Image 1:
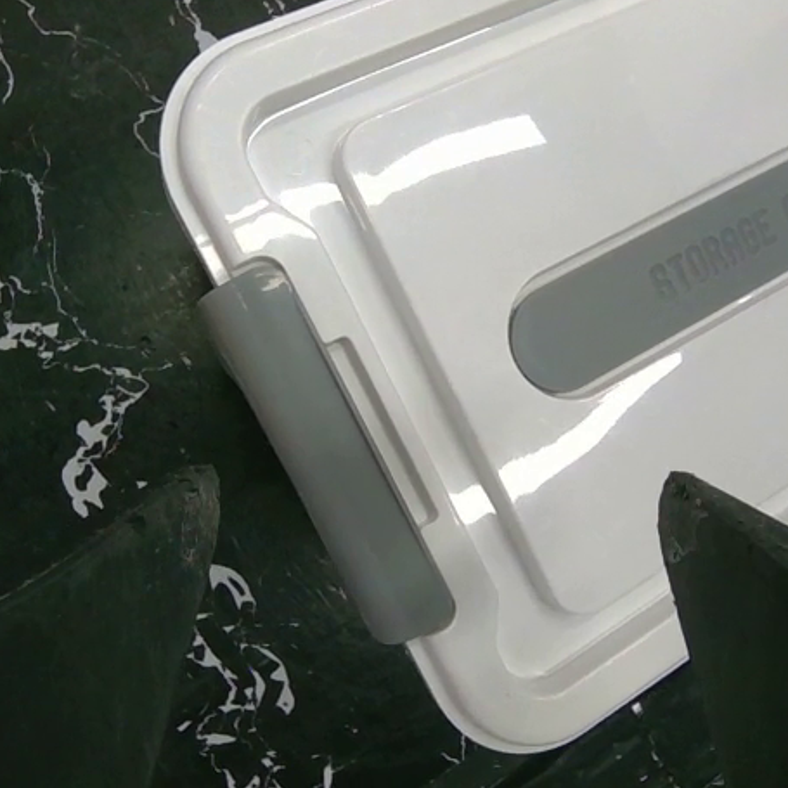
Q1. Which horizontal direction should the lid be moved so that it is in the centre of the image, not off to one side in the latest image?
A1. left

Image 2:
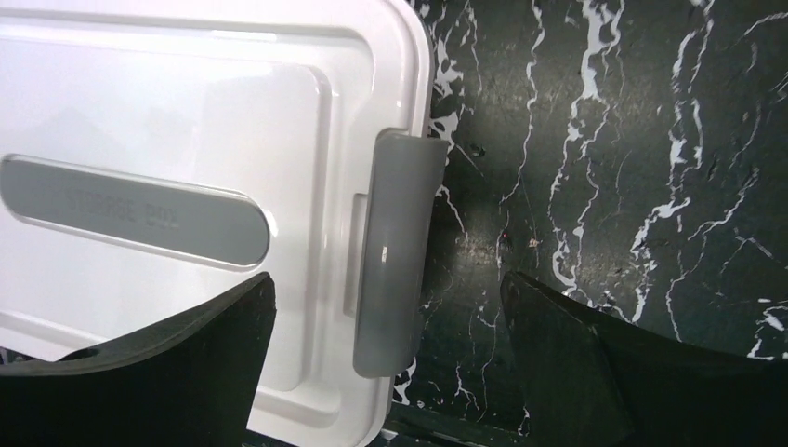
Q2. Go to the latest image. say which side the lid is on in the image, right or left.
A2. left

